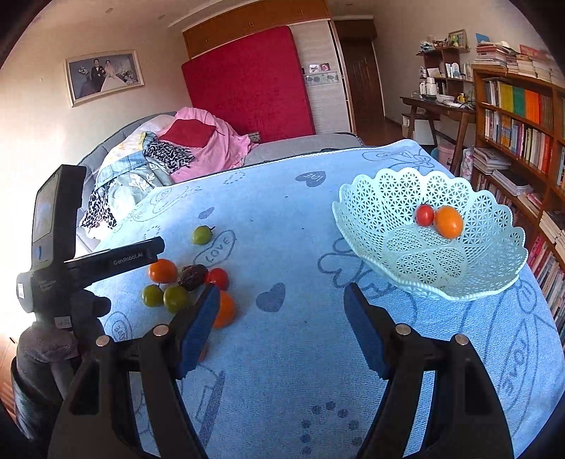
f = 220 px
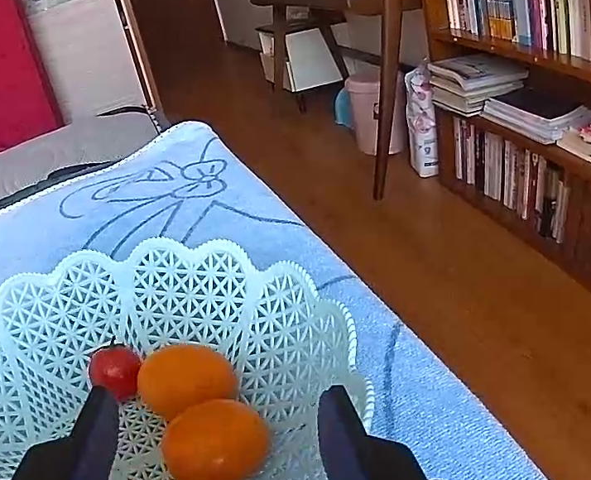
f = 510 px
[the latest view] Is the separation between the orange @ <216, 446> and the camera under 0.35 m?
Yes
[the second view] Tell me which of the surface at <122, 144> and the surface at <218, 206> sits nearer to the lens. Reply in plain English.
I'd say the surface at <218, 206>.
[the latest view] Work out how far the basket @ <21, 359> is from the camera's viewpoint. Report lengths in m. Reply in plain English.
Estimated at 0.23 m.
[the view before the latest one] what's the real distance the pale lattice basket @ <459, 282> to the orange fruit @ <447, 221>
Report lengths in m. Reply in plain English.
Roughly 0.07 m.
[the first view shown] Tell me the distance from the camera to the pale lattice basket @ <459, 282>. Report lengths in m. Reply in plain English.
Looks like 0.15 m.
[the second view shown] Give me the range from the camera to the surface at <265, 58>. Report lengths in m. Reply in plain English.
I'd estimate 2.97 m.
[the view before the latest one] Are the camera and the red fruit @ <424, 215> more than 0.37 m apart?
No
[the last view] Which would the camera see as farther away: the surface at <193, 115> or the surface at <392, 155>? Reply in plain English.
The surface at <193, 115> sits farther back.
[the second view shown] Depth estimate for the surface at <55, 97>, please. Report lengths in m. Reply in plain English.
Roughly 2.88 m.
